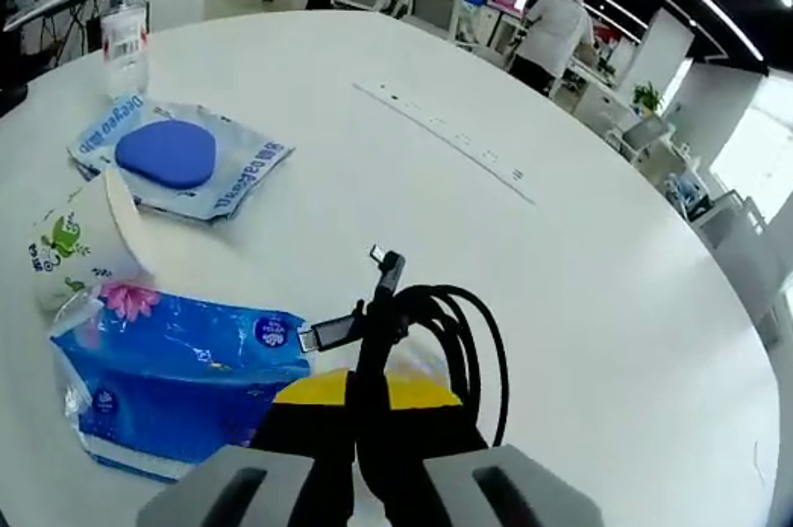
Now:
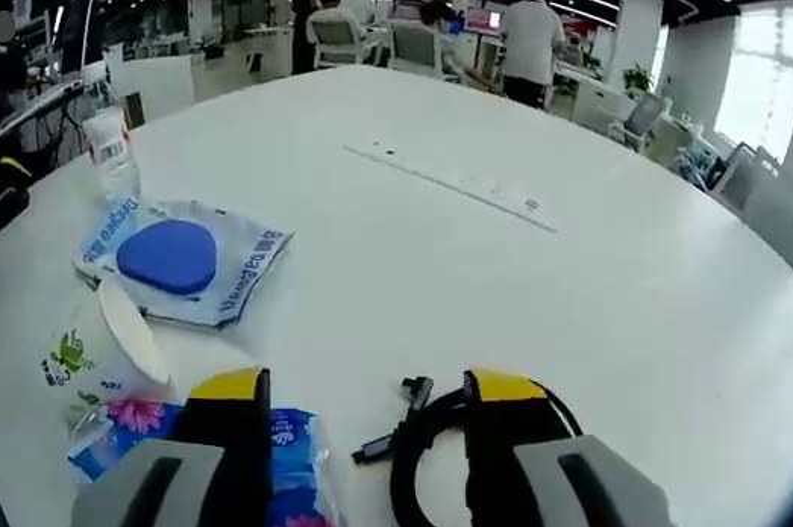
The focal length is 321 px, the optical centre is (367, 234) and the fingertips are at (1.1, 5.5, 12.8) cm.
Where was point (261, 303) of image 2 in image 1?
[254, 206]
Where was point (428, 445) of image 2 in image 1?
[403, 334]
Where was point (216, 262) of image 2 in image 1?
[214, 164]
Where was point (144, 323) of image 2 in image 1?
[137, 212]
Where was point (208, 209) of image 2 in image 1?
[214, 115]
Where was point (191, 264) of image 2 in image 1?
[190, 162]
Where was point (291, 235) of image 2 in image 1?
[292, 150]
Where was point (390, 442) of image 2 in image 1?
[351, 329]
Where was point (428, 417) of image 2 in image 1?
[401, 305]
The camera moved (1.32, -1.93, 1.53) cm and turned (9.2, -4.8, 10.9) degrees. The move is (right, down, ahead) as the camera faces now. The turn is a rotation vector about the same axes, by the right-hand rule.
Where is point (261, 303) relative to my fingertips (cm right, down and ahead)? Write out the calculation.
Same point in image 1: (254, 206)
Lens distortion: too large to triangulate
Estimated depth ≈ 22.2 cm
Right of the camera ≈ -7.7 cm
Down from the camera ≈ 5.1 cm
From the fingertips = (right, down, depth) - fingertips = (-7.7, 5.1, 22.2) - (1.1, 5.5, 12.8) = (-8.8, -0.4, 9.4) cm
If I closed now, would that point be between the fingertips? no
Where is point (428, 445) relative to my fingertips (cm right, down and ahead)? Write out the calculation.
Same point in image 1: (403, 334)
Lens distortion: too large to triangulate
Estimated depth ≈ 13.8 cm
Right of the camera ≈ 3.2 cm
Down from the camera ≈ 11.0 cm
From the fingertips = (right, down, depth) - fingertips = (3.2, 11.0, 13.8) - (1.1, 5.5, 12.8) = (2.1, 5.5, 1.0) cm
If I closed now, would that point be between the fingertips? no
